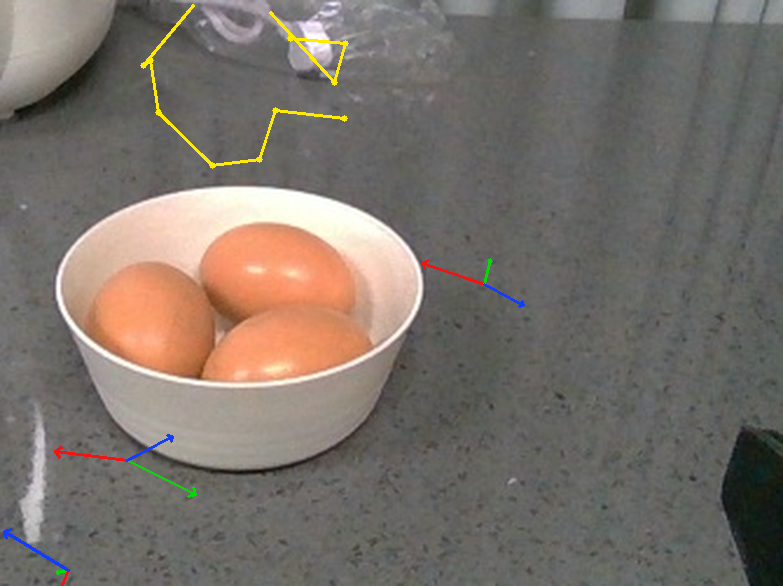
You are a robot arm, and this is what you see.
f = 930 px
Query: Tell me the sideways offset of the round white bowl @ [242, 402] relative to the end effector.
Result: left: 0.5 in
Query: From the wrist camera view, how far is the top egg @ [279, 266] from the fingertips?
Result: 8.7 in
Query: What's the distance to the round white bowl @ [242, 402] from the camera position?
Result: 10.1 in
